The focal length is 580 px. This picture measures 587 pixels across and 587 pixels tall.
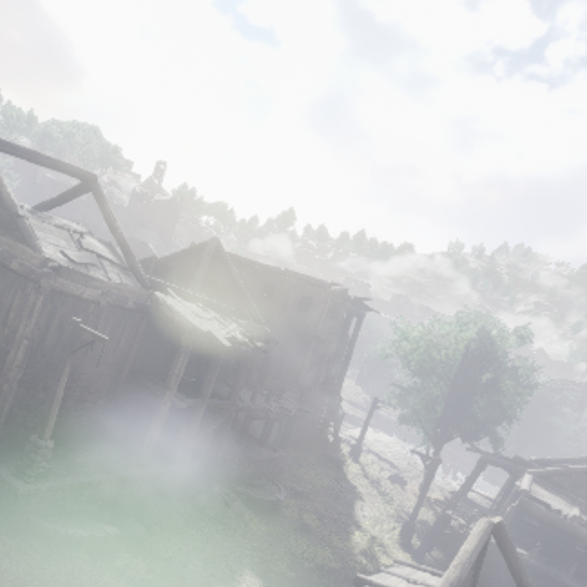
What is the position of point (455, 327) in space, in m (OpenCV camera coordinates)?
(10.55, 2.61, 41.71)

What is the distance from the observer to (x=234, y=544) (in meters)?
20.3

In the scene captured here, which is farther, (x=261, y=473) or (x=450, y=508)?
(x=450, y=508)

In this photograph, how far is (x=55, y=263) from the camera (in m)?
16.5

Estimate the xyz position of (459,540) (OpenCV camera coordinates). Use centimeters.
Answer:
(907, 1397, 3291)

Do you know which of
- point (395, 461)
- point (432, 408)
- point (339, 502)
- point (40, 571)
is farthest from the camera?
point (395, 461)

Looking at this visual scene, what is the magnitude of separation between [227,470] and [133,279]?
939cm

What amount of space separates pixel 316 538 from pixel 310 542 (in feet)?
4.20

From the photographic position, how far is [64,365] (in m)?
15.0

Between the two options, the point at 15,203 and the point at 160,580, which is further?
the point at 15,203

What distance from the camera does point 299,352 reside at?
3278 cm

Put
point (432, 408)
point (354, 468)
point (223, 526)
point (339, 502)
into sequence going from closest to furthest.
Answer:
point (223, 526) < point (339, 502) < point (354, 468) < point (432, 408)

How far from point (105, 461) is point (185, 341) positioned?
4969 millimetres

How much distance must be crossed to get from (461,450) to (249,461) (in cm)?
5901

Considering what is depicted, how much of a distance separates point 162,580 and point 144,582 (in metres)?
0.66

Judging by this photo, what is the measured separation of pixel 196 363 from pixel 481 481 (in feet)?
182

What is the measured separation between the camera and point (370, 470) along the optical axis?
39829 mm

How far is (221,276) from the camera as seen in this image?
2999 centimetres

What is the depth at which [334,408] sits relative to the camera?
39.1m

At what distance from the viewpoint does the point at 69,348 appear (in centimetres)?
1504

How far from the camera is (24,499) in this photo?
46.5ft

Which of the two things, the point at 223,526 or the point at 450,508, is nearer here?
the point at 223,526

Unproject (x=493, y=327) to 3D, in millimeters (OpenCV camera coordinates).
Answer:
(13184, 2661, 42540)
